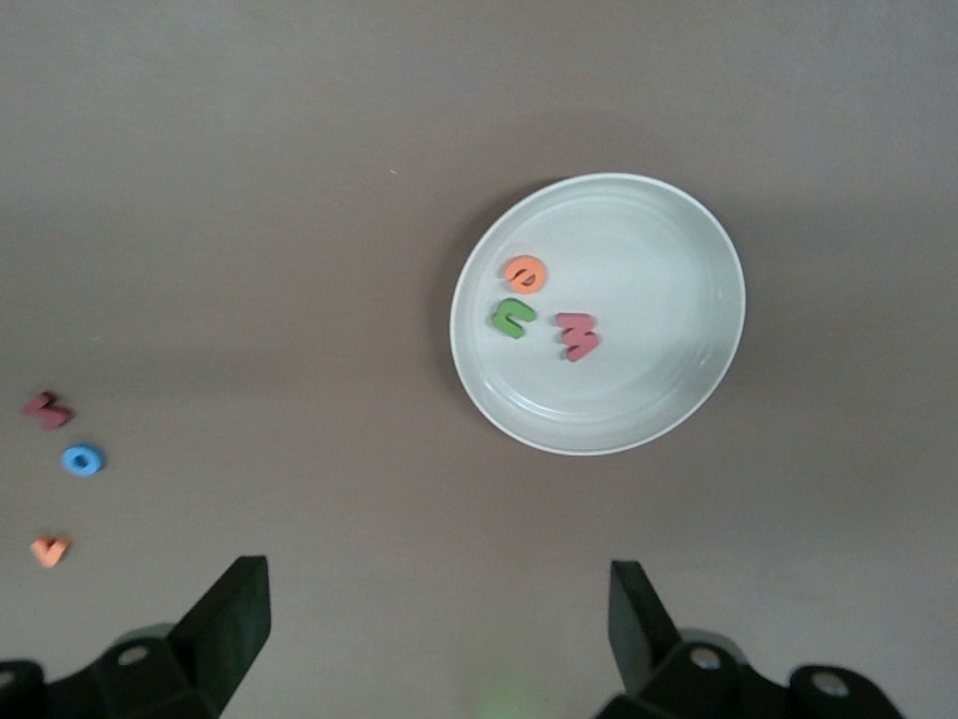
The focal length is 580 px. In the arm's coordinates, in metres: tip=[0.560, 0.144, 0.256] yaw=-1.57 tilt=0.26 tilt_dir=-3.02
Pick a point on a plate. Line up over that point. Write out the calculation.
Plate: at (636, 258)
Where the gripper would land: (449, 323)
Gap right in the picture ≈ 0.126 m
Gap up in the picture ≈ 0.037 m
Picture right, in the arm's axes = (cos(yaw), sin(yaw)) = (cos(-1.57), sin(-1.57)) = (0.001, -1.000)
Picture up, in the arm's axes = (-sin(yaw), cos(yaw)) = (1.000, 0.001)
Move = gap right * picture right + gap up * picture up = 0.126 * (0.001, -1.000) + 0.037 * (1.000, 0.001) = (0.037, -0.126) m
Goal = tip + move = (0.560, 0.144) + (0.037, -0.126) = (0.597, 0.018) m
Length of the move = sqrt(0.037^2 + (-0.126)^2) = 0.131 m
Lined up before moving (within 0.02 m)? 0.131 >= 0.02, so no
